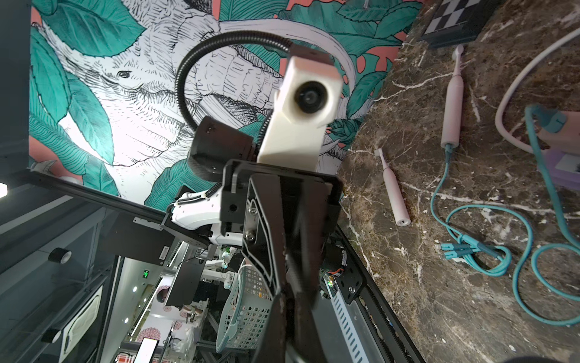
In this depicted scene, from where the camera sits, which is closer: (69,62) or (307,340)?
(307,340)

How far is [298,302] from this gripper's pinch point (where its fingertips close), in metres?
0.014

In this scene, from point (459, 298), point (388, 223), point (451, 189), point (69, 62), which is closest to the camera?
point (459, 298)

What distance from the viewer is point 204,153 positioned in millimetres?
219

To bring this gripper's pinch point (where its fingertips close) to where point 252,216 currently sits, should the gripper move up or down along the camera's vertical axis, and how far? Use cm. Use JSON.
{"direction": "up", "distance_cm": 2.9}

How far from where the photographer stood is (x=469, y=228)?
0.291 metres

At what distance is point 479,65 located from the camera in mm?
362

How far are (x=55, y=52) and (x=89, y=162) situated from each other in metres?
0.283

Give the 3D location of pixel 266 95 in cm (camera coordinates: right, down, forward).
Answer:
(-6.6, -27.3, 65.5)

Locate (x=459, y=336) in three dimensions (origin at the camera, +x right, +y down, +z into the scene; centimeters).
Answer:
(22.2, 17.9, 26.1)

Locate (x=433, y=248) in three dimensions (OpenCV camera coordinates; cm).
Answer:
(23.7, 9.3, 32.8)

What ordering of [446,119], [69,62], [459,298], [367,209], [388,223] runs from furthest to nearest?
[69,62] > [367,209] > [388,223] > [446,119] > [459,298]

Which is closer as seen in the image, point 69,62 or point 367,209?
point 367,209

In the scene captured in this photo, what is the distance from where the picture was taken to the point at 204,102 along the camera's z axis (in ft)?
2.078

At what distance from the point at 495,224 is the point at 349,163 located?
1.362 feet

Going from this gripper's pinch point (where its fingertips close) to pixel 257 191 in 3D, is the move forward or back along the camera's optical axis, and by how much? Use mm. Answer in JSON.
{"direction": "forward", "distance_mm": 40}

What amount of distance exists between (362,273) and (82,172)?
0.881 m

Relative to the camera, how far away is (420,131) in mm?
434

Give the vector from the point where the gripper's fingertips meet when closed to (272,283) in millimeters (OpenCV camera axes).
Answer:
(-9, -1, 17)

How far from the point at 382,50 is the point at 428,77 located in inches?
10.15

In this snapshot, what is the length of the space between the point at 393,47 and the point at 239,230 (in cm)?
76.2

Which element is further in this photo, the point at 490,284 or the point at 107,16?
the point at 107,16

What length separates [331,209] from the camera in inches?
7.12

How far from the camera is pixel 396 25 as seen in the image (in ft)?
2.087

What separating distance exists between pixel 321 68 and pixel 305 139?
0.044 meters

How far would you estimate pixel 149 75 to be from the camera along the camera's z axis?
0.586 m

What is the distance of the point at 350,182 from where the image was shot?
2.018ft
